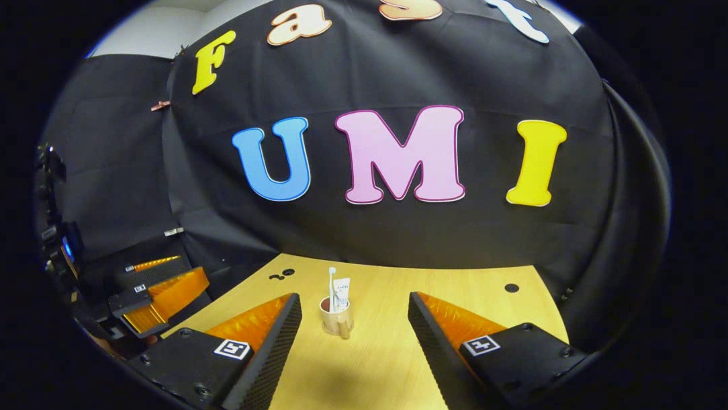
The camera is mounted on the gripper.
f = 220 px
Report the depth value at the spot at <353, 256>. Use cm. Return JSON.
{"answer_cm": 83}
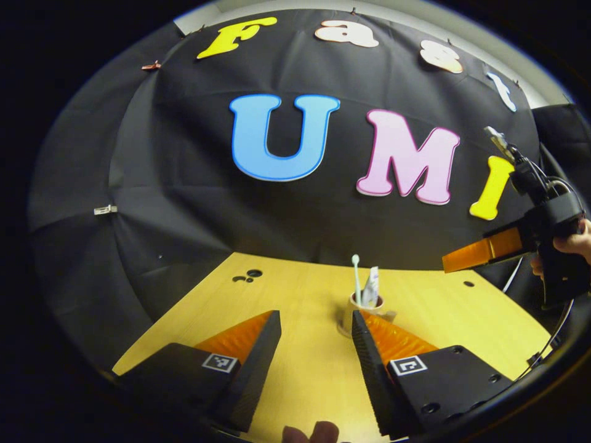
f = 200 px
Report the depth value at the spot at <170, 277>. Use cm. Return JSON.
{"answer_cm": 64}
